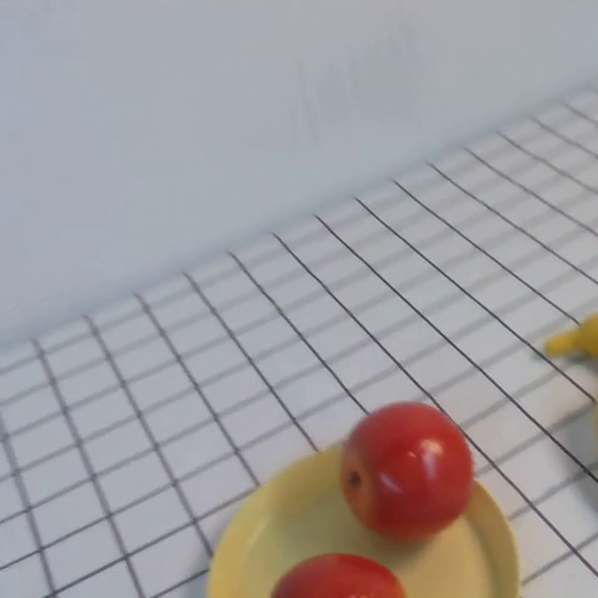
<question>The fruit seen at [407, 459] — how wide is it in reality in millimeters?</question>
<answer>80 mm.</answer>
